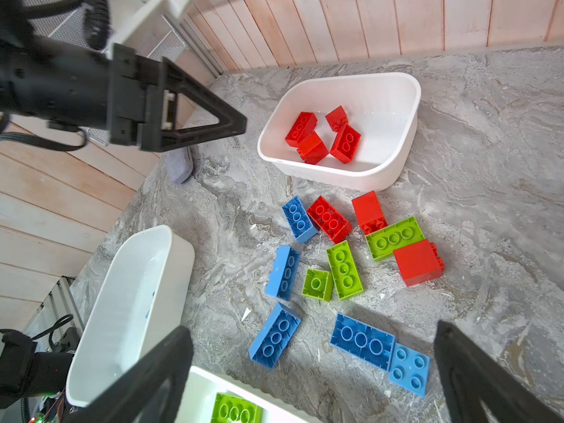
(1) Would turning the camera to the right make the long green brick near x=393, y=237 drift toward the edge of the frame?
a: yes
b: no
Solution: b
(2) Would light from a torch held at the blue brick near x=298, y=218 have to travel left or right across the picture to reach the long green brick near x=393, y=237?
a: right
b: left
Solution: a
